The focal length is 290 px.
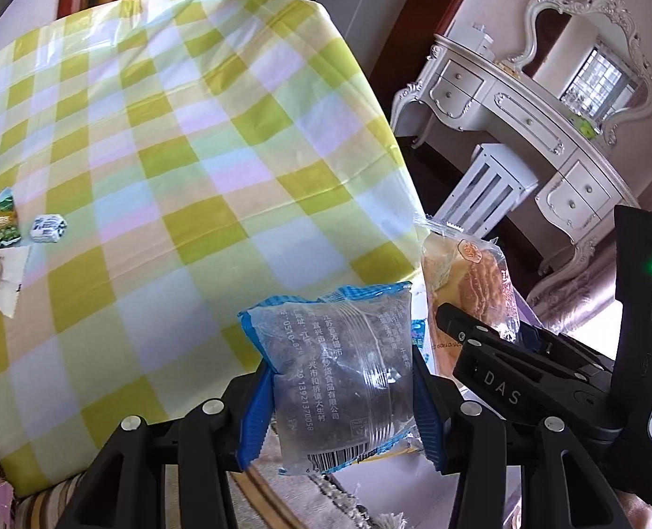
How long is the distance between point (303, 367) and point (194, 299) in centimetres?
11.4

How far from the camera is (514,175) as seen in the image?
0.87 metres

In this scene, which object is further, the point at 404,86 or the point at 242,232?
the point at 404,86

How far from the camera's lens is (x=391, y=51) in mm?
1234

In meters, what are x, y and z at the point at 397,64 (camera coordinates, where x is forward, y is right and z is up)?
(1.257, 0.363, 1.089)

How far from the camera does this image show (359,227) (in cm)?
26.2

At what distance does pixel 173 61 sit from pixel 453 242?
0.45 m

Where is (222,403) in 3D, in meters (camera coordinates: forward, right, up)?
(0.077, -0.032, -0.042)

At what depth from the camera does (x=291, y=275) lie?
0.21 meters

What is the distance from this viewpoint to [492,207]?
100.3 centimetres

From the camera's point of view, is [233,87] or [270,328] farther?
[233,87]

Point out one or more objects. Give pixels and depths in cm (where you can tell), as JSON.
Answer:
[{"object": "small white-and-blue wrapped sweet", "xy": [48, 228]}, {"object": "green triangular candy wrapper", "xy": [3, 222]}, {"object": "yellow-green checked plastic cloth", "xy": [165, 157], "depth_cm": 24.7}]

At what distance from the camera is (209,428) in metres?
0.07

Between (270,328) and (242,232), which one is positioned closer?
(270,328)

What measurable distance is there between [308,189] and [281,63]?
6.89 inches

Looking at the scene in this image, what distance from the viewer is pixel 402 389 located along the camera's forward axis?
0.10 m

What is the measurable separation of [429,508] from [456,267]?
292 millimetres

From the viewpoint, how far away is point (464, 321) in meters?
0.16
